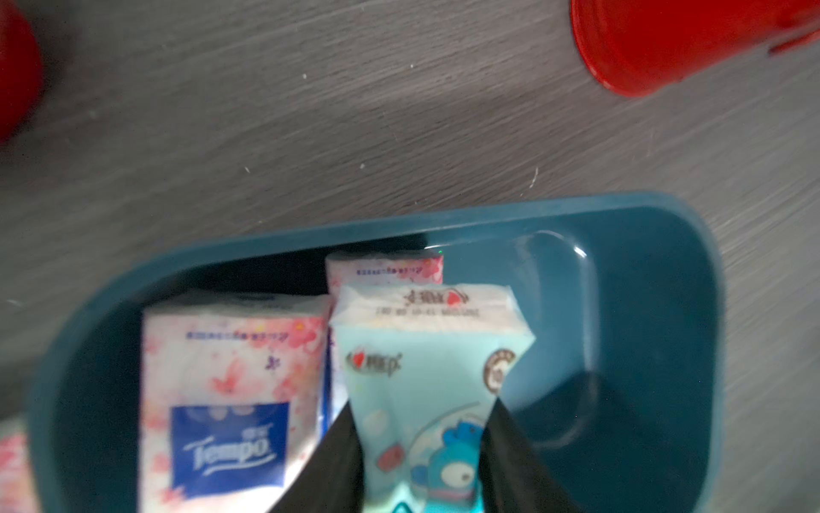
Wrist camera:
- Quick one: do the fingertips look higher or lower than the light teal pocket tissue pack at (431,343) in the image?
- lower
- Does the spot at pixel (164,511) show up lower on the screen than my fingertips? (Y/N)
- Y
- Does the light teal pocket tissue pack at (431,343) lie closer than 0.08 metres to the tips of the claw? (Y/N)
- Y
